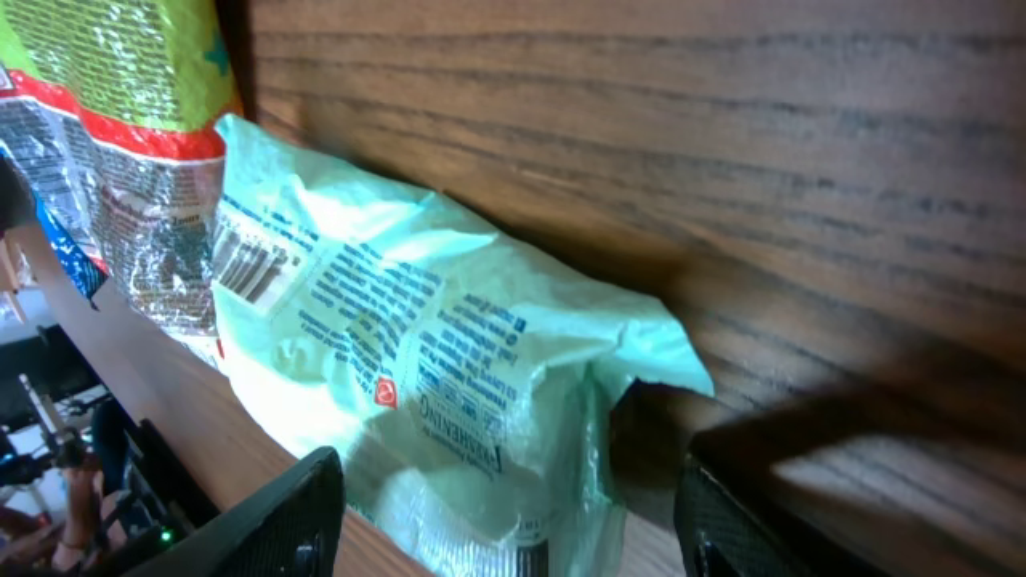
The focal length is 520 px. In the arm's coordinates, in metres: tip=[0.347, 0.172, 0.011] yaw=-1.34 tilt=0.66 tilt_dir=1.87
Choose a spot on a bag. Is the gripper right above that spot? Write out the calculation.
Bag: pixel (433, 353)
Going straight down, the gripper lands at: (507, 477)
Offset right in the picture ~ -0.012 m
Offset up in the picture ~ 0.025 m
Picture right, in the arm's axes = (cos(yaw), sin(yaw)) = (cos(-1.34), sin(-1.34)) = (0.229, -0.973)
Picture up, in the arm's axes = (-sin(yaw), cos(yaw)) = (0.973, 0.229)
Move = offset right * picture right + offset up * picture up = -0.012 * (0.229, -0.973) + 0.025 * (0.973, 0.229) = (0.022, 0.017) m
New position = tip + move = (0.347, 0.172) + (0.022, 0.017) = (0.369, 0.189) m
Distance to move = sqrt(0.022**2 + 0.017**2) = 0.028 m
Lined up (within 0.02 m)? 0.028 >= 0.02, so no
